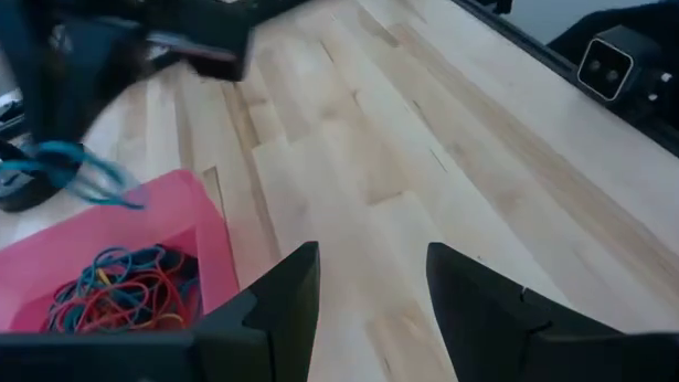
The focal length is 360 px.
farther from camera: point (272, 276) or point (61, 372)?

point (272, 276)

What's the z-distance of point (293, 279) from the camera in centimetres? Digits only.

7.9

If I'm looking through this camera, how far away is point (668, 85) in centimetres? Digits only.

27.3

Out of point (126, 73) and point (279, 237), which one is the farther away?

point (279, 237)

Between point (126, 73) and point (272, 276), what's the distance in centimetres? Digits only.

19.0

What's the range from the camera to point (436, 183) in centimetres? Digits only.

31.6

